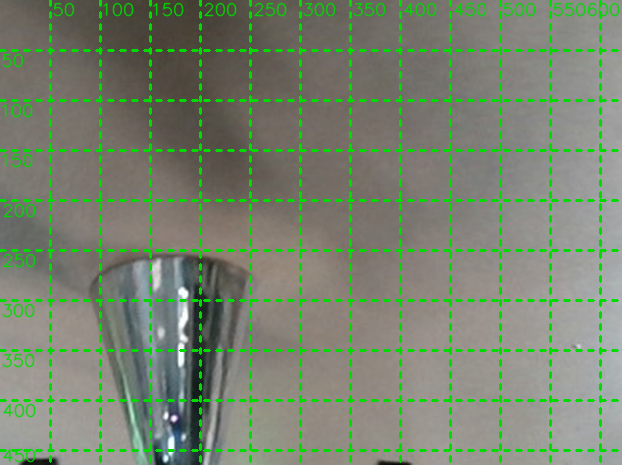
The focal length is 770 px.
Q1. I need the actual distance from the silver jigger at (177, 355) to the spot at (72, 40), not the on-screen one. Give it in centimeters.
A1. around 8.1cm

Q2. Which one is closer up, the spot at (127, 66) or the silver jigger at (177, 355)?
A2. the spot at (127, 66)

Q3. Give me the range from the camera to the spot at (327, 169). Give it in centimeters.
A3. around 14.5cm

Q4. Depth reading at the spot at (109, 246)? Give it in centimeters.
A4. around 16.3cm

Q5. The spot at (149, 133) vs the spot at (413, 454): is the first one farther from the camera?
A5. nope

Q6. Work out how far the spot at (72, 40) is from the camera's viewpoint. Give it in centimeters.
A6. around 10.6cm

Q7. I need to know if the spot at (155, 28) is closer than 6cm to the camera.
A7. nope

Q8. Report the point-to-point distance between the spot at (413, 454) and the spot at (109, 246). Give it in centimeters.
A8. around 29.6cm

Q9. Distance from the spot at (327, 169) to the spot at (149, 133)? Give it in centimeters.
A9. around 3.5cm

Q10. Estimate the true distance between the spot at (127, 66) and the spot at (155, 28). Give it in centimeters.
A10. around 0.9cm

